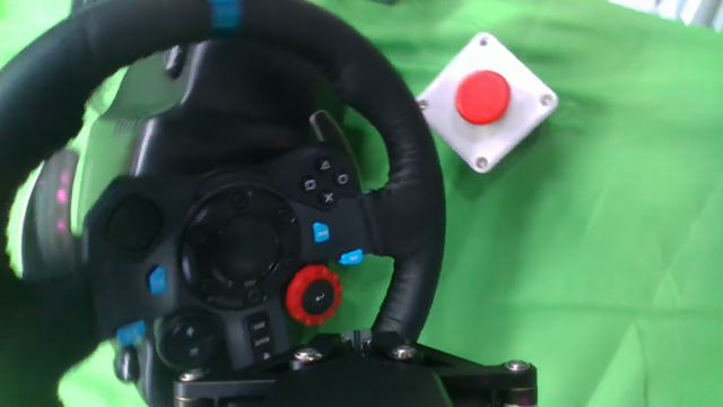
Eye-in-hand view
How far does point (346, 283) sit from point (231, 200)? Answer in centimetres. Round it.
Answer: 19
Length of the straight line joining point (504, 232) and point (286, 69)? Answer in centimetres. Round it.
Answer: 21
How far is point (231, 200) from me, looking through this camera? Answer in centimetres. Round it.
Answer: 28
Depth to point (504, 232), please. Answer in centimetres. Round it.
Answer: 41
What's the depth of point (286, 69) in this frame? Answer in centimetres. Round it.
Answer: 34
